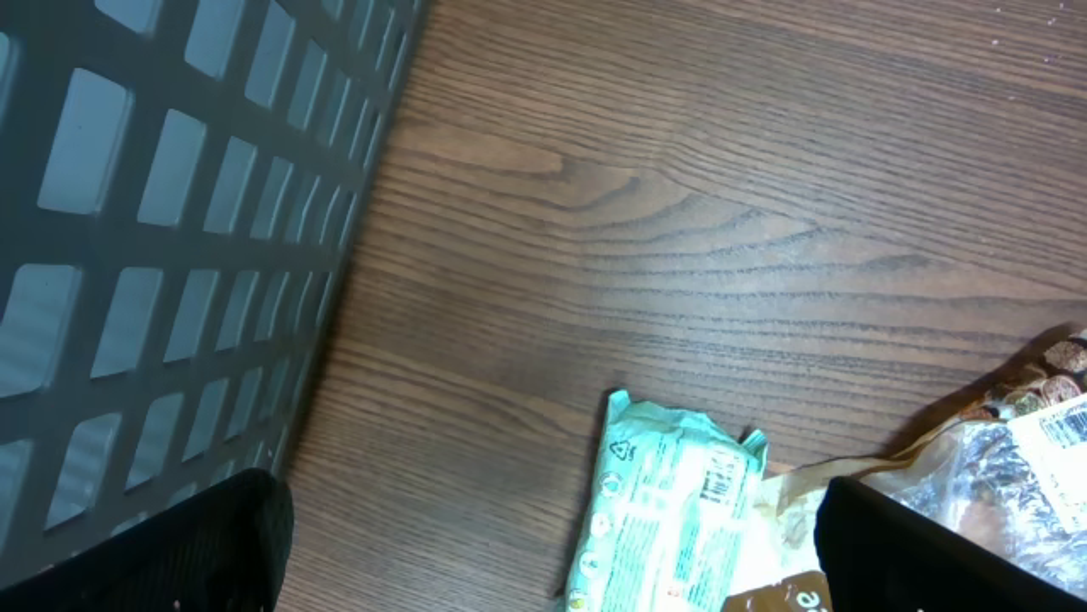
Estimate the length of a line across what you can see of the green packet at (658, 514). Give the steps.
True span: about 7.1 cm
Endpoints: (592, 499), (741, 534)
Span in the image = sqrt((741 - 592)^2 + (534 - 499)^2) = 153 px
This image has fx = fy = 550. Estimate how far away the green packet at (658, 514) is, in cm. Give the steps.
Distance = focal length * true span / span in the image = 550 * 7.1 / 153 = 25.5 cm
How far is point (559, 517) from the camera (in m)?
0.287
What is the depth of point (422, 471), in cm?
29.2
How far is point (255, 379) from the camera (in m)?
0.213
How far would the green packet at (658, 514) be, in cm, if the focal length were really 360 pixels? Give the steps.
Distance = focal length * true span / span in the image = 360 * 7.1 / 153 = 16.7 cm
